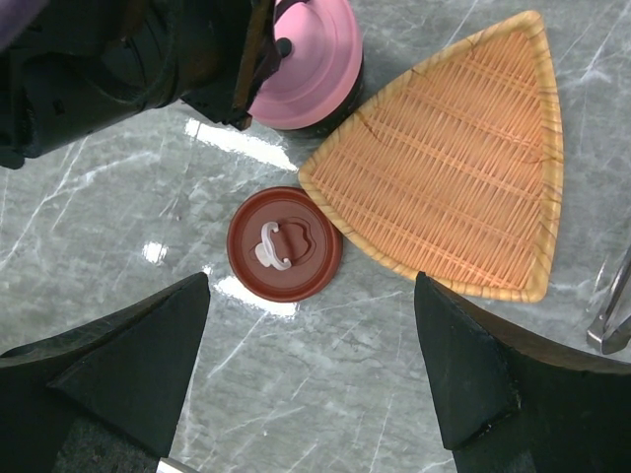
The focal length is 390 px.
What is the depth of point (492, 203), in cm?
34.6
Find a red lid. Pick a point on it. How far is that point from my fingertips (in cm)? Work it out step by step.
Where the fingertips would meet: at (308, 282), depth ≈ 14.9 cm
Red lid: at (279, 216), depth ≈ 38.1 cm
Forward = object depth - fingertip depth = 38.1 - 14.9 = 23.2 cm
Right of the fingertips ≈ -3.7 cm
Down from the fingertips ≈ -3.6 cm
Total distance = √(forward² + right² + down²) = √(23.2² + (-3.7)² + (-3.6)²) = 23.8 cm
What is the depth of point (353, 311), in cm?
38.4
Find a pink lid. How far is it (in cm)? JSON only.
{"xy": [314, 79], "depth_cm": 30.9}
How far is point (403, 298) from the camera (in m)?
0.375
